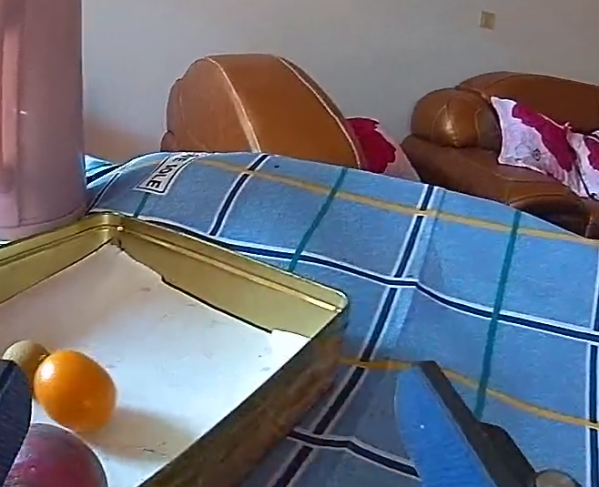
What's the z-distance of the spot at column 158, row 37 from the camera?
2.32 m.
Are the camera and the spot at column 20, row 190 less than 1 m apart? Return a boolean.
True
Who's farther from the camera here, the spot at column 318, row 307 or the spot at column 349, row 143?
The spot at column 349, row 143.
Between the spot at column 126, row 2 and the spot at column 494, row 0, how much farther out is the latter?
0.44 m.
What's the spatial distance between the spot at column 349, row 143 and the spot at column 494, row 0?
1.93 m.
For this image, determine the depth of the spot at column 497, row 357.
0.35 m.
Now find how far the spot at column 497, row 357 is from the spot at column 318, row 307.
0.13 m.
Estimate, in the real 3D scene, the distance from the spot at column 20, row 190 to the spot at column 158, row 37.
2.12 m.
